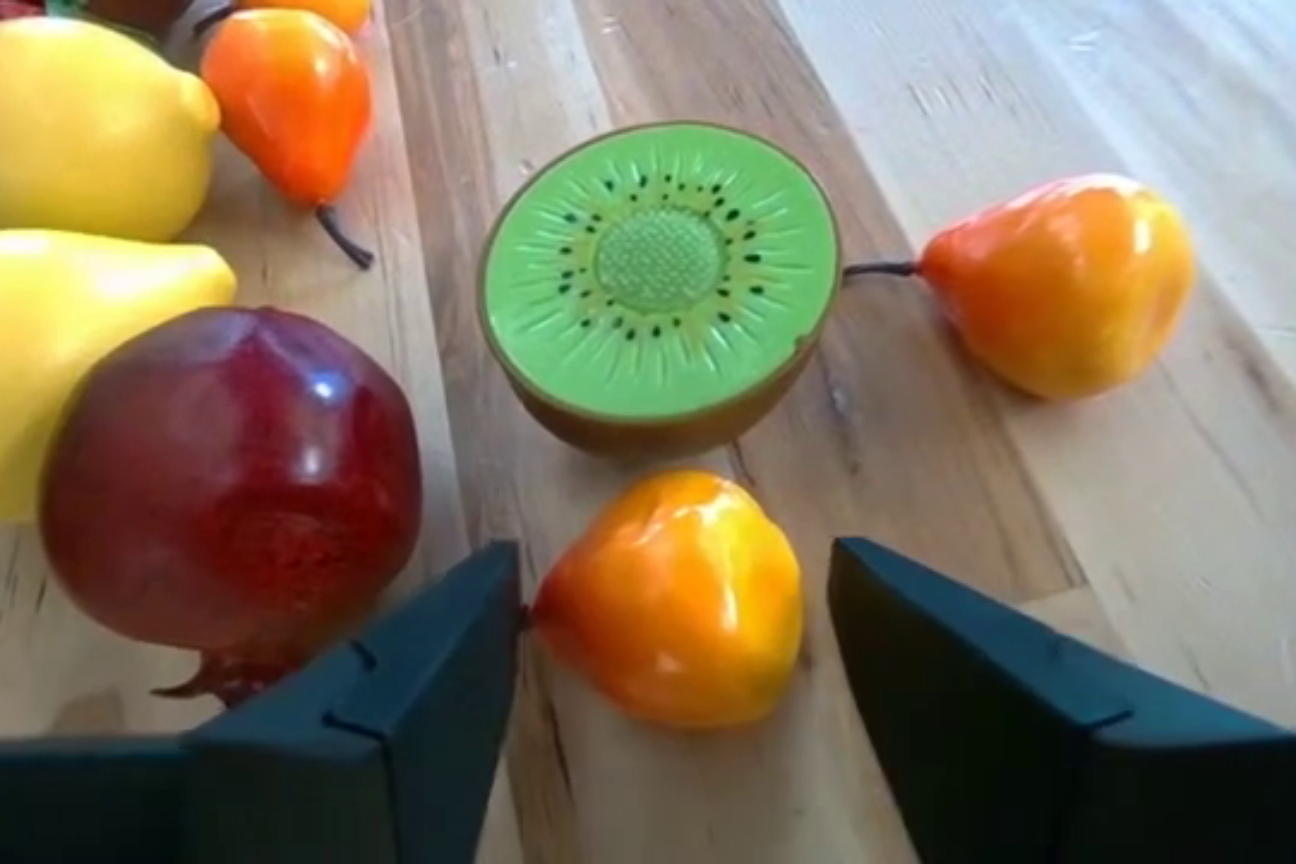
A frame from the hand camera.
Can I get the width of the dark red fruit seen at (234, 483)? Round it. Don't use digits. Five centimetres
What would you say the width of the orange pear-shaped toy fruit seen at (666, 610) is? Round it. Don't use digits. Three centimetres
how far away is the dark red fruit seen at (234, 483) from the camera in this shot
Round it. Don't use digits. Nine centimetres
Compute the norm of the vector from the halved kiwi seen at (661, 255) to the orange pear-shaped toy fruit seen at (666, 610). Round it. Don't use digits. Five centimetres
